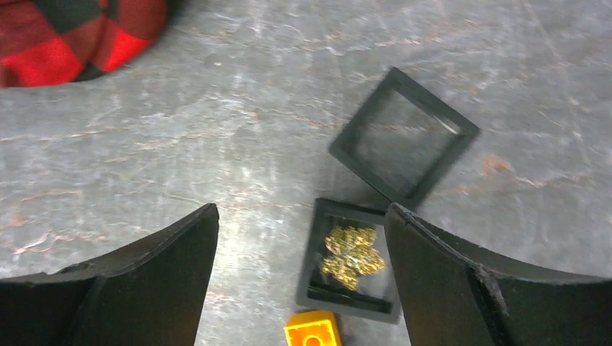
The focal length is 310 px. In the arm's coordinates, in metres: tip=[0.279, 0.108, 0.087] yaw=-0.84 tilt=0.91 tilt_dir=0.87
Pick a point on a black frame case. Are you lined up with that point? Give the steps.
Black frame case: at (398, 83)
Where the gripper would land, going straight down: (318, 199)
Gap right in the image ≈ 0.054 m
Gap up in the image ≈ 0.078 m
Image right, in the arm's axes = (cos(yaw), sin(yaw)) = (cos(-0.84), sin(-0.84)) = (0.667, -0.745)
Image up, in the arm's axes = (-sin(yaw), cos(yaw)) = (0.745, 0.667)
Move = gap right × image right + gap up × image up = 0.054 × (0.667, -0.745) + 0.078 × (0.745, 0.667) = (0.094, 0.012) m
Target = tip + move = (0.279, 0.108) + (0.094, 0.012) = (0.373, 0.120) m
Distance to move = √(0.094² + 0.012²) = 0.095 m
Lined up (within 0.02 m)? 0.095 ≥ 0.02, so no
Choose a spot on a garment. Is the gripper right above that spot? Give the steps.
Garment: at (68, 39)
Where the gripper would land, going straight down: (318, 199)
Gap right in the image ≈ -0.179 m
Gap up in the image ≈ 0.115 m
Image right, in the arm's axes = (cos(yaw), sin(yaw)) = (cos(-0.84), sin(-0.84)) = (0.667, -0.745)
Image up, in the arm's axes = (-sin(yaw), cos(yaw)) = (0.745, 0.667)
Move = gap right × image right + gap up × image up = -0.179 × (0.667, -0.745) + 0.115 × (0.745, 0.667) = (-0.034, 0.210) m
Target = tip + move = (0.279, 0.108) + (-0.034, 0.210) = (0.245, 0.318) m
Distance to move = √((-0.034)² + 0.210²) = 0.213 m
Lined up (within 0.02 m)? 0.213 ≥ 0.02, so no
